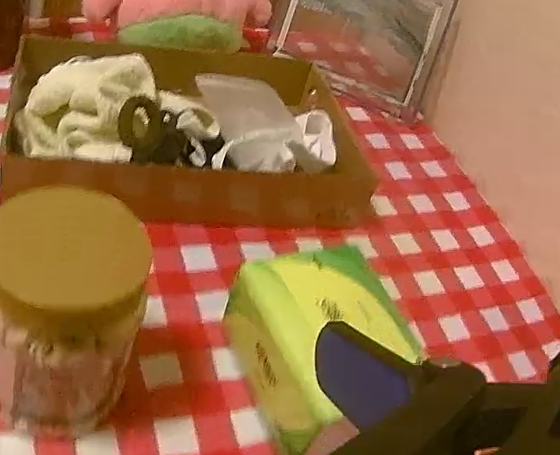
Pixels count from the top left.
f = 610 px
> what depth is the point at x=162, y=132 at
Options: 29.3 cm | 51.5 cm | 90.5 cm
51.5 cm
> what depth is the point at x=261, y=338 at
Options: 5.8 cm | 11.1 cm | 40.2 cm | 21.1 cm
40.2 cm
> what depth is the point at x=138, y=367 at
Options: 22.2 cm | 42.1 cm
42.1 cm
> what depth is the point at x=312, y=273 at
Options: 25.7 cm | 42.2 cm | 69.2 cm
42.2 cm
